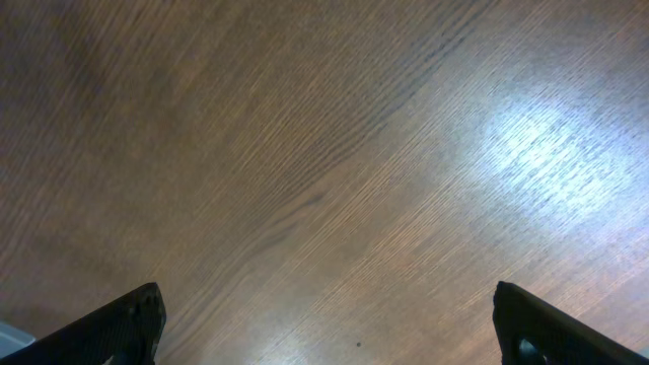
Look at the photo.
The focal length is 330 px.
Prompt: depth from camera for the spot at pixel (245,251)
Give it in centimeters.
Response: 29.3

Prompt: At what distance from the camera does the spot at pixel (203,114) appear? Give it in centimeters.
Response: 25.0

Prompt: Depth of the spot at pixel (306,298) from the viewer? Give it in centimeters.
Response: 31.2

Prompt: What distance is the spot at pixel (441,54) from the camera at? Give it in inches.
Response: 9.4

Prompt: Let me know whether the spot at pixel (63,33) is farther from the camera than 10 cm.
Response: yes

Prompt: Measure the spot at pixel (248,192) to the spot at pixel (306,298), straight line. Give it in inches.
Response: 4.7

